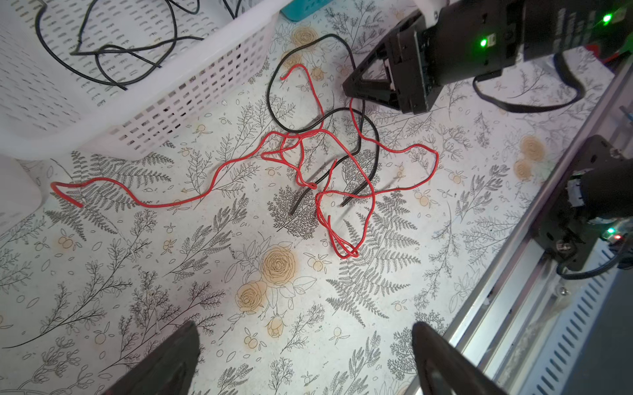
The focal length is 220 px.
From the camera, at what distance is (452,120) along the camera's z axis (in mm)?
303

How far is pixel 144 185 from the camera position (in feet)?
0.784

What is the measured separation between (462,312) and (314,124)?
0.267 m

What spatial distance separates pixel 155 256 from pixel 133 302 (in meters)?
0.044

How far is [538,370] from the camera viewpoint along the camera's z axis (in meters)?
0.246

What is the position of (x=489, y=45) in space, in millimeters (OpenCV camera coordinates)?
(133, -111, 164)

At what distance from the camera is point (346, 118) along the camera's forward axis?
11.18 inches

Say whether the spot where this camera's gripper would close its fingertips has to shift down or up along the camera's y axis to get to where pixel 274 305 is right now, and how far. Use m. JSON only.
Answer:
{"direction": "down", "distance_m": 0.047}

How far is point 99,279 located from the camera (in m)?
0.216

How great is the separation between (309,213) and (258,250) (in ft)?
0.221

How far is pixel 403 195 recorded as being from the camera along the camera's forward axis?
0.892ft

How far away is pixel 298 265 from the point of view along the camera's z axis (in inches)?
9.47

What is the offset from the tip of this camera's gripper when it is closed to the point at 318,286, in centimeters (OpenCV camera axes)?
(1.1, 3.2, 14.4)

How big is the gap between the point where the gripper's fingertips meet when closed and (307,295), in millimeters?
146

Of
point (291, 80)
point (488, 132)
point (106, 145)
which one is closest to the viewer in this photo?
point (106, 145)

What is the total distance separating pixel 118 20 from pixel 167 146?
0.545ft

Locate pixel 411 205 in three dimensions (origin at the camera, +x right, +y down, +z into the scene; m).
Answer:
(0.126, 0.001, 0.270)

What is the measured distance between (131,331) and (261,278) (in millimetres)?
128

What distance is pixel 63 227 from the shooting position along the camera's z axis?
0.222 m

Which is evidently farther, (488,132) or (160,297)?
(488,132)

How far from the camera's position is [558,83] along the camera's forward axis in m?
0.341

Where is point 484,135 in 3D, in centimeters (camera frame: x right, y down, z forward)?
(24.2, -8.9, 30.4)

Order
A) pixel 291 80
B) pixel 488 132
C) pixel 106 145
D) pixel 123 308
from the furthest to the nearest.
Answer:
pixel 488 132 > pixel 291 80 > pixel 123 308 > pixel 106 145

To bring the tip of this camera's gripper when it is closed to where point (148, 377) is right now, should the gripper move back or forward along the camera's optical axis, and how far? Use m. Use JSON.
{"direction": "back", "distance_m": 0.030}

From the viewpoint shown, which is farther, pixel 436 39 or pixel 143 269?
pixel 143 269

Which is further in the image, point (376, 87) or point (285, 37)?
point (285, 37)

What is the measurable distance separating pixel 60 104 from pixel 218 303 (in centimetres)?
24.2
